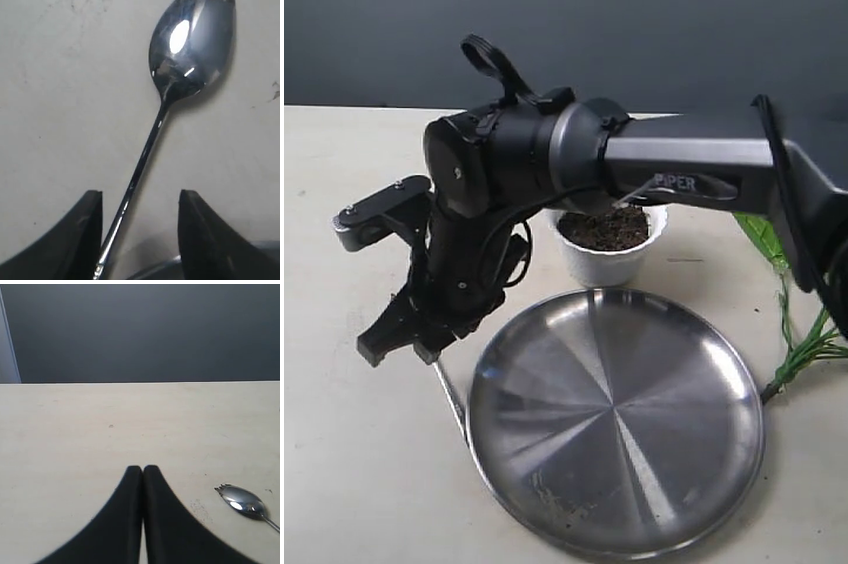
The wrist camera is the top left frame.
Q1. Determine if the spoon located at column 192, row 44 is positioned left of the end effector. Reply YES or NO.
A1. NO

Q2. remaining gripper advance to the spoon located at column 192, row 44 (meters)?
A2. approximately 0.051 meters

